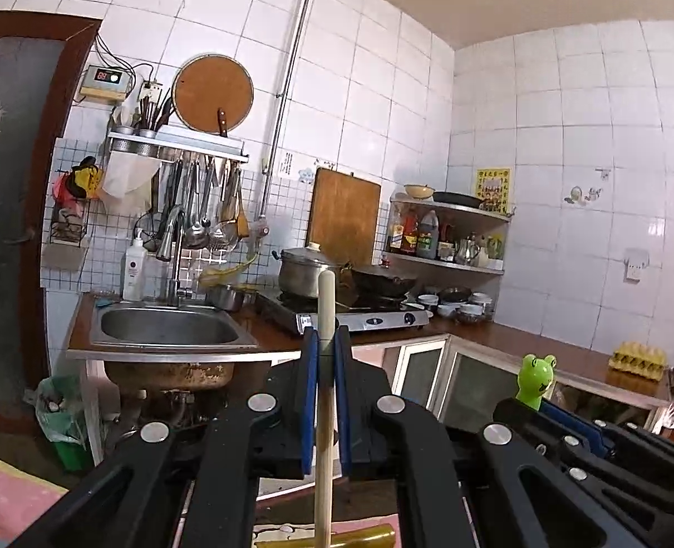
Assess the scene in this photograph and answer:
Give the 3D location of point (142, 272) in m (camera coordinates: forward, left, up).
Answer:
(1.206, 0.764, -0.004)

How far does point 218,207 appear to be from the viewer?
4.467 ft

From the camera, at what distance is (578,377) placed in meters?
1.068

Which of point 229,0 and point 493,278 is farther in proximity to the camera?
point 493,278

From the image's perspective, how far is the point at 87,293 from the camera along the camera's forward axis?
1.089m

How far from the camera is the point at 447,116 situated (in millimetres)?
2235

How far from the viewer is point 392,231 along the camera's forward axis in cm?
200.4

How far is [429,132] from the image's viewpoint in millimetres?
2142

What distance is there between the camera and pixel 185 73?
45.86 inches

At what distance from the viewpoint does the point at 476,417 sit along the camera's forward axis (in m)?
1.436

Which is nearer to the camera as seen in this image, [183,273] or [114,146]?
[114,146]

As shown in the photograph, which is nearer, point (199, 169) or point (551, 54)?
point (199, 169)

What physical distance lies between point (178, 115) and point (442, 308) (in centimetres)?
169.9

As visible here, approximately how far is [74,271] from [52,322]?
249 mm

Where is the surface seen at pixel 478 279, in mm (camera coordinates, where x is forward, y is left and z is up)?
(2073, -903, -42)

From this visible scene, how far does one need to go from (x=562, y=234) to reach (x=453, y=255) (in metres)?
0.672

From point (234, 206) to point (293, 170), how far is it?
1.190 feet
